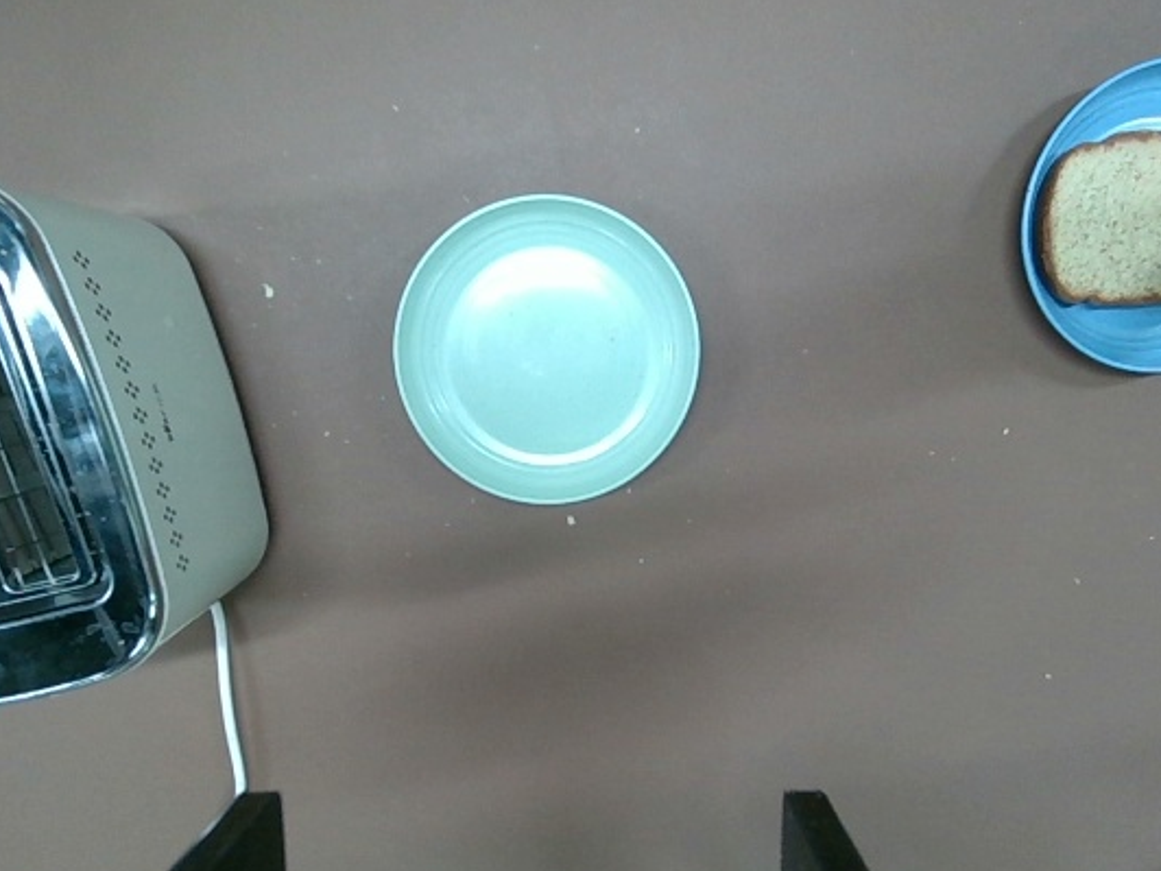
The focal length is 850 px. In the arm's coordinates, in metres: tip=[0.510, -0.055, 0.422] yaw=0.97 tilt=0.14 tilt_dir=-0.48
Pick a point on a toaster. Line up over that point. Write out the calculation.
Toaster: pixel (51, 348)
Spot straight below the gripper: (564, 443)
Offset right in the picture ~ -0.232 m
Offset up in the picture ~ 0.080 m
Picture right, in the arm's axes = (cos(yaw), sin(yaw)) = (cos(0.97), sin(0.97)) = (0.565, 0.825)
Picture up, in the arm's axes = (-sin(yaw), cos(yaw)) = (-0.825, 0.565)
Move = offset right * picture right + offset up * picture up = -0.232 * (0.565, 0.825) + 0.080 * (-0.825, 0.565) = (-0.197, -0.146) m
New position = tip + move = (0.510, -0.055) + (-0.197, -0.146) = (0.313, -0.201) m
Length of the move = sqrt((-0.197)**2 + (-0.146)**2) = 0.245 m
Lined up before moving (within 0.02 m)? 0.245 >= 0.02, so no
